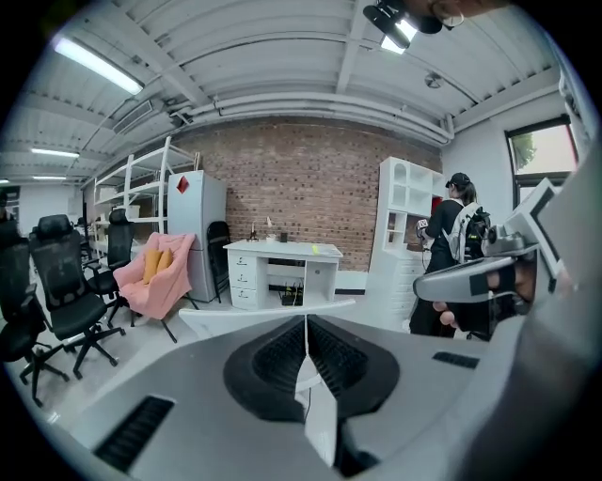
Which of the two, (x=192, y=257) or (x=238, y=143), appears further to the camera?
(x=238, y=143)

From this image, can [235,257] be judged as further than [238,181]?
No

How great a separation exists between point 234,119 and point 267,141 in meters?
0.732

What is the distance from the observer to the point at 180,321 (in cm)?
107.2

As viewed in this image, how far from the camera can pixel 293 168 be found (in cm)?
178.8

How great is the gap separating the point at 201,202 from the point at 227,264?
84.1cm

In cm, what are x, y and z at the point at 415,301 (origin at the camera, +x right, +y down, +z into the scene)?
(130.6, 69.8, 133.1)

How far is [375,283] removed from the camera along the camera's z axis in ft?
5.604

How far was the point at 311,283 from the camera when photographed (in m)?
1.875

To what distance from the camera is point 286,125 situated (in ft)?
5.526

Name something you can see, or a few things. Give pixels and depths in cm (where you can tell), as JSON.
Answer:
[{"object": "white desk", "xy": [281, 251], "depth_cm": 140.7}, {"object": "yellow cushion", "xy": [155, 263]}, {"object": "pink armchair", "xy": [161, 281]}]

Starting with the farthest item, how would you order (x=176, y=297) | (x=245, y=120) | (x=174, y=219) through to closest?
(x=245, y=120), (x=174, y=219), (x=176, y=297)

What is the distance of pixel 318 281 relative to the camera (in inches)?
74.08

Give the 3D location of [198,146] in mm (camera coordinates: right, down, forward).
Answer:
(-1716, -1562, 1740)

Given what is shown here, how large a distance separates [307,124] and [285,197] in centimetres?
112.7

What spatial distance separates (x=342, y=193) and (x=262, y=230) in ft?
3.956

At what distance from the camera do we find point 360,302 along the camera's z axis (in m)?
1.799

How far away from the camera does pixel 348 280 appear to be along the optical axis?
79.38 inches
